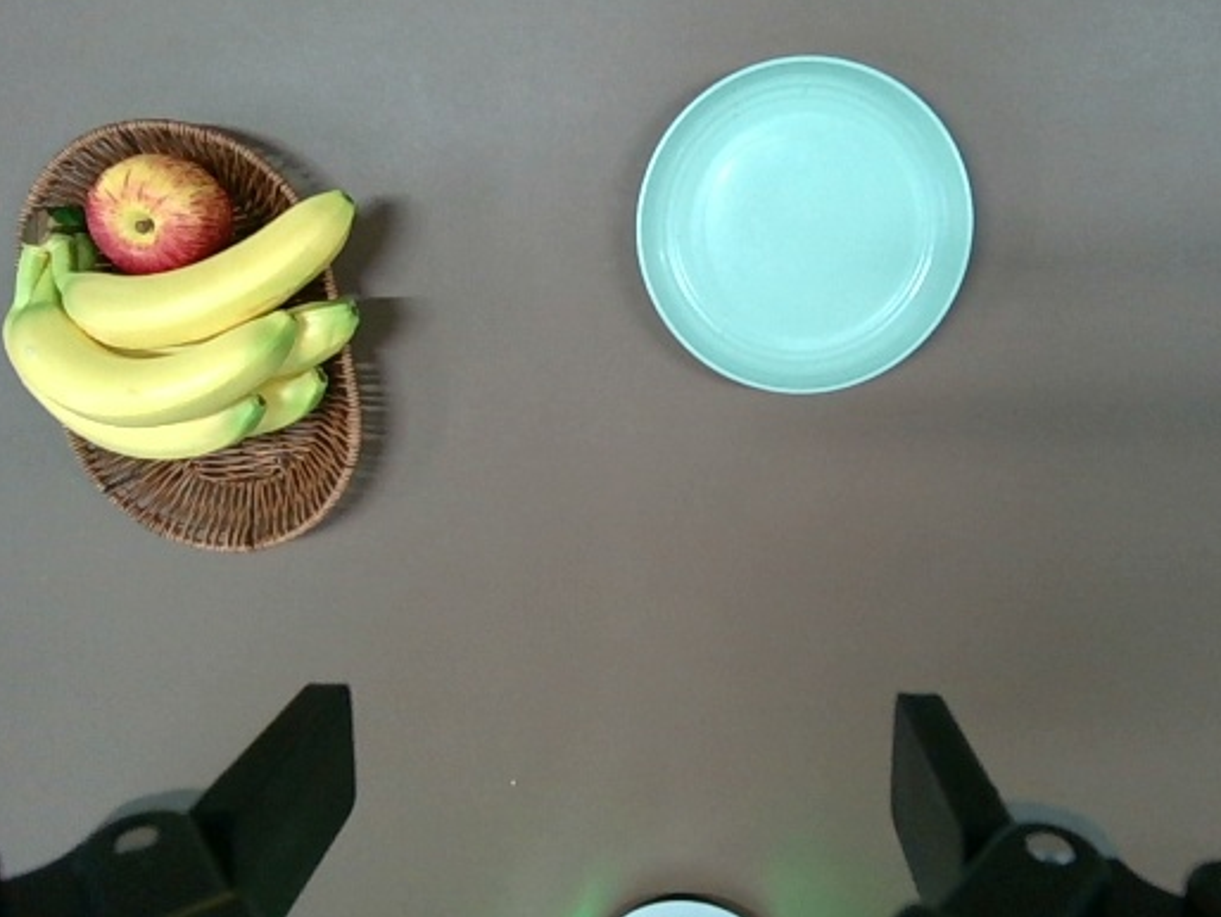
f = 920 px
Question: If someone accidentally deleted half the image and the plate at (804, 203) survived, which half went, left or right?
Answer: Left

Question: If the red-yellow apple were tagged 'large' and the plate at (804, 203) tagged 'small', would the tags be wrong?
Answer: Yes

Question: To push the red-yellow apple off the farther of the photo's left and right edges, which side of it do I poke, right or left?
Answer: Left

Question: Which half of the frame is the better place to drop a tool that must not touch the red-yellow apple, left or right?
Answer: Right

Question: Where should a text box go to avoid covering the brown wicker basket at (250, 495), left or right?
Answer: Right

